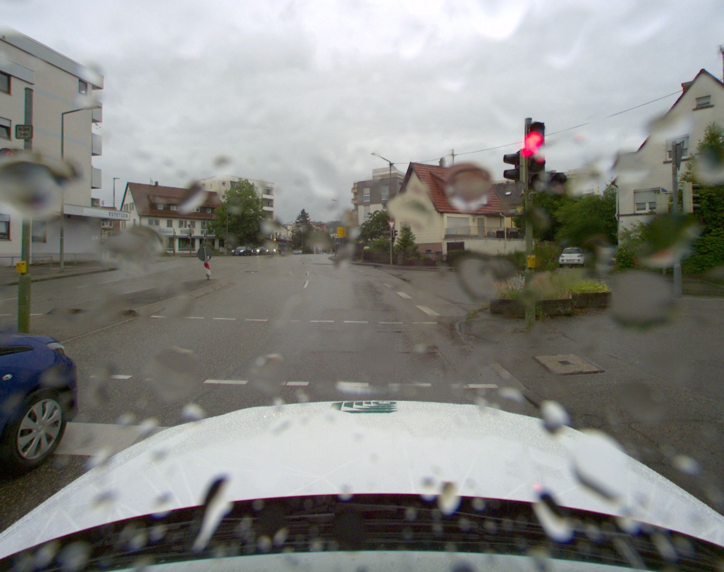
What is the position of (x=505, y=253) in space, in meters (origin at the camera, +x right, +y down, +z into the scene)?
(9.72, -2.26, 27.64)

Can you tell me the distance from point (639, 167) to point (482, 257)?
10525mm

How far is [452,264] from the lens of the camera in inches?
1155

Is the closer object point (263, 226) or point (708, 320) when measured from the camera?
point (708, 320)

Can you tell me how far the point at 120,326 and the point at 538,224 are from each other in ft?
132

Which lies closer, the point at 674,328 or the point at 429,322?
the point at 674,328

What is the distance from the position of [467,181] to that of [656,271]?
18.0m

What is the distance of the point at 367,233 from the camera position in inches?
1685

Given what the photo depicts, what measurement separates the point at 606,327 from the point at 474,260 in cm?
2190

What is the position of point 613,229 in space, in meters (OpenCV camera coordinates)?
(17.80, -4.02, 28.61)

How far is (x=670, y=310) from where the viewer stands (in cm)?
822

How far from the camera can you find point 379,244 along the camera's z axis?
1475 inches

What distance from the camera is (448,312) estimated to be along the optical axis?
9.47 m

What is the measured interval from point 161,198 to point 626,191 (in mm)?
73545

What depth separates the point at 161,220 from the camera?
71.6 m

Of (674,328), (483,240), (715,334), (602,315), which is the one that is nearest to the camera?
(715,334)

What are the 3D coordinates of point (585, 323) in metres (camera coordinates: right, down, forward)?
(3.91, 0.62, 7.23)

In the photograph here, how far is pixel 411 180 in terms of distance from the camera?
37.0 metres

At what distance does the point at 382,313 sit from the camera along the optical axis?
9.46 metres

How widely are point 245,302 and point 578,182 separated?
39.9m

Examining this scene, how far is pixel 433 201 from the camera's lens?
33.6 metres

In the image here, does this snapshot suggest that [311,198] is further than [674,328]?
Yes

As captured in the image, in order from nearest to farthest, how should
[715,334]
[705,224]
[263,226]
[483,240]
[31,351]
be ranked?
[31,351] < [715,334] < [705,224] < [483,240] < [263,226]
